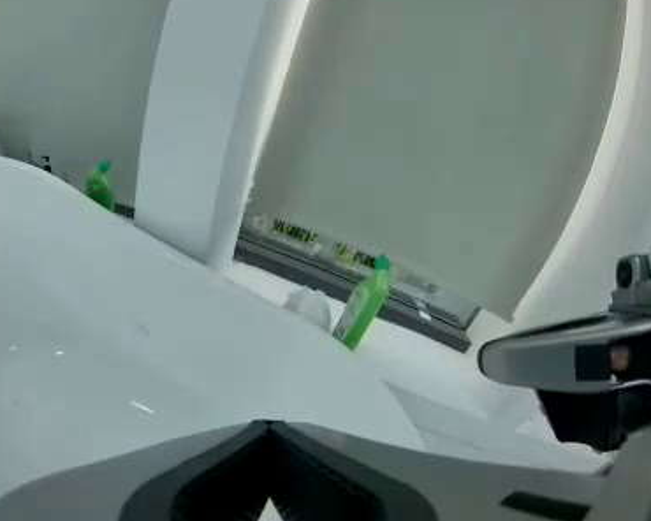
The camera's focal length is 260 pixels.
Would you say the point at 303,161 is behind the point at 152,203, depth-wise, from the camera's view? Answer yes or no. -> yes
How far from the point at 366,317 is the point at 152,203? Roughly is fine. -> 525 mm
does the camera sit more than 730 mm from the point at 131,282
Answer yes or no. -> no
Guess how far the point at 366,317 is from the lens. Roughly is fine. -> 562 mm
Tell me the distance from the viewpoint to the point at 421,296. Roughly is fine. -> 933 mm
distance camera the point at 410,125
Roughly is fine. -> 573 mm
What distance separates the point at 159,201 from the camera? Roughly is fine. -> 491 mm
